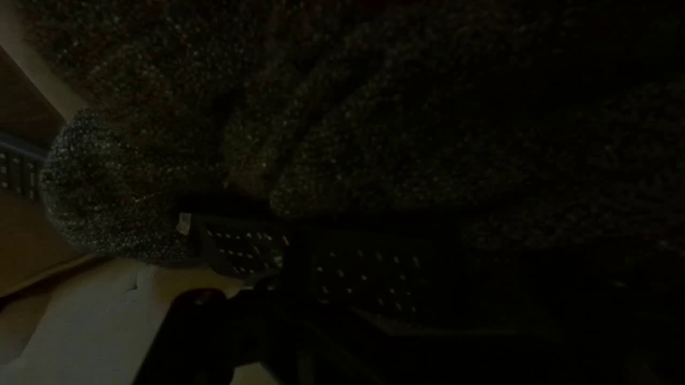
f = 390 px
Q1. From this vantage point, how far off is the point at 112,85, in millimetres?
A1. 159 millimetres

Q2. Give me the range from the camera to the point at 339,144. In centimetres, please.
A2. 13 centimetres

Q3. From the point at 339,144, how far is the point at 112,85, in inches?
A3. 4 inches

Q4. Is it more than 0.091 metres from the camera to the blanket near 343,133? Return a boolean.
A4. True

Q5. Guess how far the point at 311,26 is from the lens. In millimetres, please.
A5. 119 millimetres

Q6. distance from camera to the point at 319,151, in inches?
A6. 5 inches

